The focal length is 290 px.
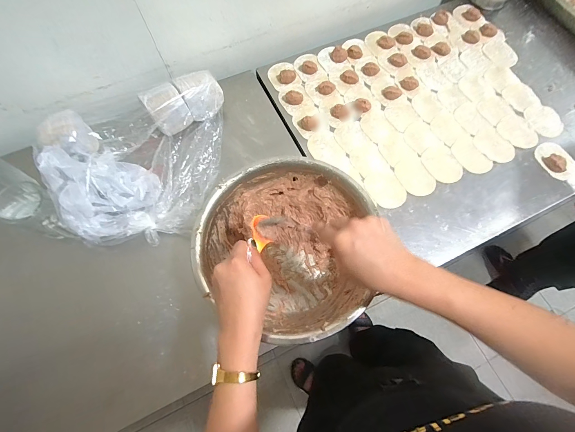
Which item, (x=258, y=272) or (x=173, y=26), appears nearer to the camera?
(x=258, y=272)

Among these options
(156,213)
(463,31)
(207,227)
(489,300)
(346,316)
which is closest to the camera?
(489,300)

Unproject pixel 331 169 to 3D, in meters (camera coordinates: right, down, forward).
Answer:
(0.074, -0.078, 0.479)

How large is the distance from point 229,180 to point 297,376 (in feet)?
3.23

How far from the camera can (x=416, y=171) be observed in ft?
2.00

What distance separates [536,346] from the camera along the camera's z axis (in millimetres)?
261

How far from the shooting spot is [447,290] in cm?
28.4

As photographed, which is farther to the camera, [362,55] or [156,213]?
[362,55]

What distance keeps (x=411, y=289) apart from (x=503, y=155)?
525 millimetres

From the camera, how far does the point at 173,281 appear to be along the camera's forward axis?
1.753ft

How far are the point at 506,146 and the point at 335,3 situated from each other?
53.5cm

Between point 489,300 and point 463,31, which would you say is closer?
point 489,300

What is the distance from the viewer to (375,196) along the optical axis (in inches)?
23.14

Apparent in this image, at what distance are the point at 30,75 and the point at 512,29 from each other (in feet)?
3.83

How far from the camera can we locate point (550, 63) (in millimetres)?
720

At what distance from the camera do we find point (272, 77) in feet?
2.31

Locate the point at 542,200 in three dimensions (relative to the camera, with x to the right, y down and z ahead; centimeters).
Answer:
(52.7, -3.3, 58.6)

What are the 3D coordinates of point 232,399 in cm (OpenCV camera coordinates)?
(-5.8, 19.2, 30.4)

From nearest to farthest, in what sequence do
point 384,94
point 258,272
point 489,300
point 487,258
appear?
point 489,300, point 258,272, point 384,94, point 487,258

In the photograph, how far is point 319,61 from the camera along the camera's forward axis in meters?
0.72

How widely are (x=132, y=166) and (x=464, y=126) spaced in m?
0.74

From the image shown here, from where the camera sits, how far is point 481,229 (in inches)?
21.95

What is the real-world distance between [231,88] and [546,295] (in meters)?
1.55
